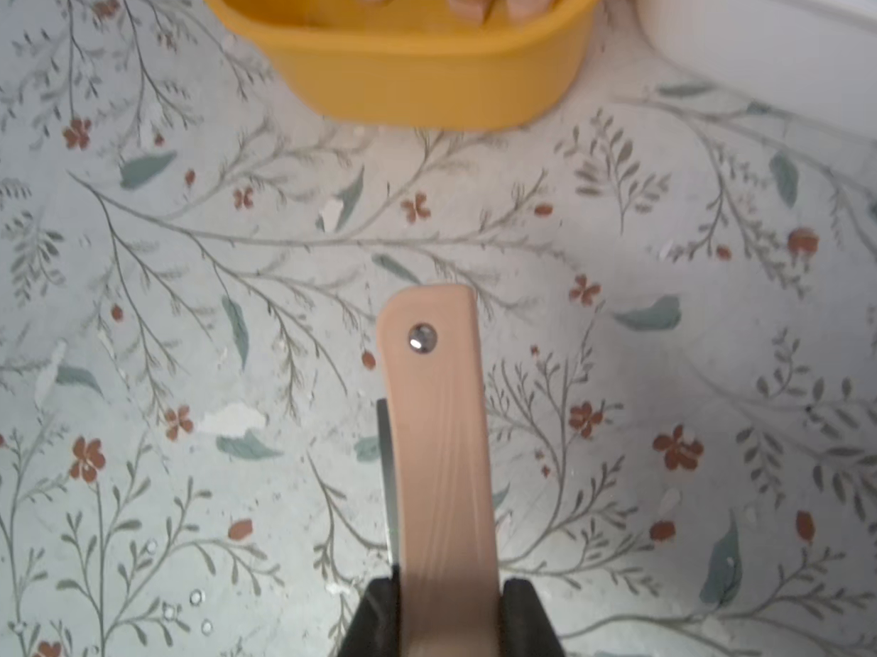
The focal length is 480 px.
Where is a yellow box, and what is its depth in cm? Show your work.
Location: (391, 64)
Edges: (225, 25), (591, 25)
Apparent span = 591 - 225 = 366 px
True span ≈ 13.4 cm
Distance = focal length · true span / apparent span = 480 · 13.4 / 366 = 17.6 cm
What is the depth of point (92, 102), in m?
0.265
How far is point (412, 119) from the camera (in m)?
0.214
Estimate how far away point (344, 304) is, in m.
0.218
